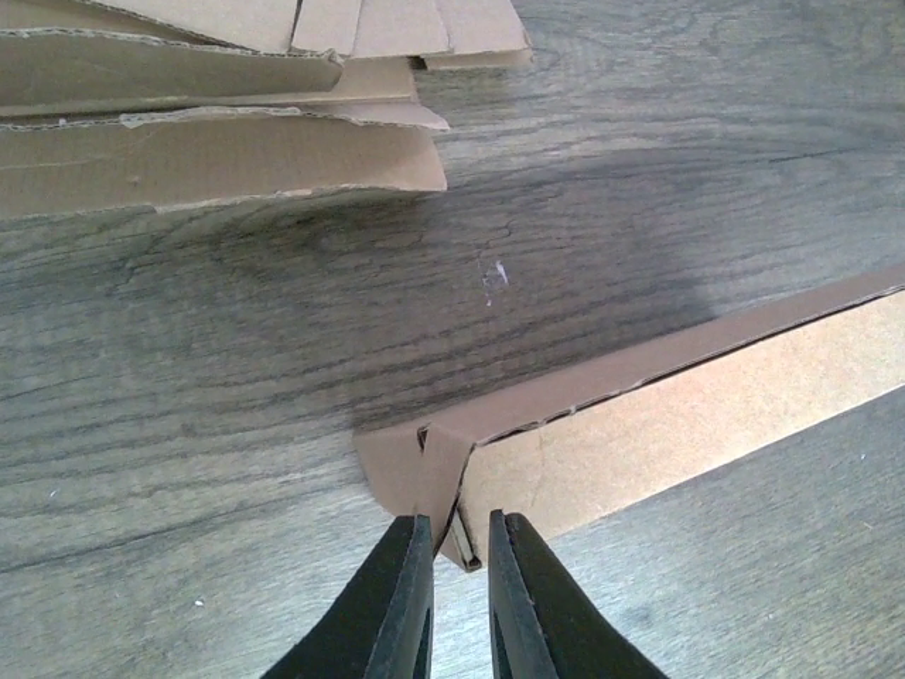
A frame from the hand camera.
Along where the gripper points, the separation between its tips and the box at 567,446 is 2.4cm.
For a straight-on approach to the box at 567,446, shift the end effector 2.2cm right and 0.4cm up.
